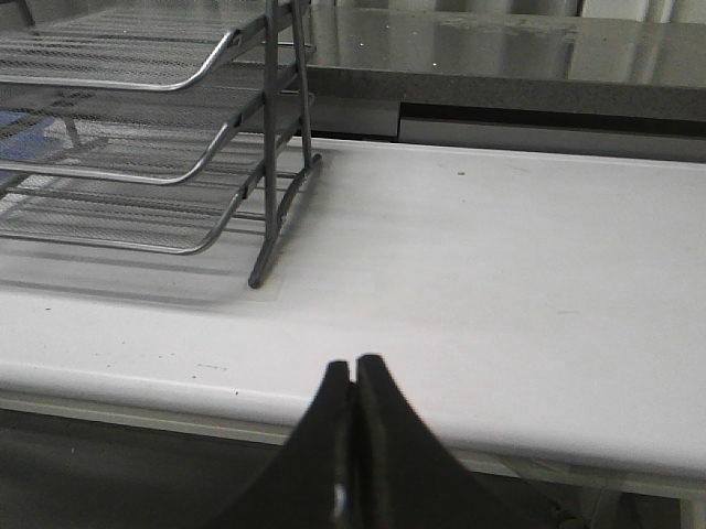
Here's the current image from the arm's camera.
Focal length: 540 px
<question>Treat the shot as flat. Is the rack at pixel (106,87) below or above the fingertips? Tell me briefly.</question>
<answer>In the shot, the rack at pixel (106,87) is above the fingertips.</answer>
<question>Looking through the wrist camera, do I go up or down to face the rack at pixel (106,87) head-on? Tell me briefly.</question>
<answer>Move the hand up.</answer>
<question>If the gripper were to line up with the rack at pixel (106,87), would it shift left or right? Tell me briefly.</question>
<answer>The answer is left.</answer>
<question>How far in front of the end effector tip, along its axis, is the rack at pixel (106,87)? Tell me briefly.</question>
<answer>Around 273 mm to go.</answer>
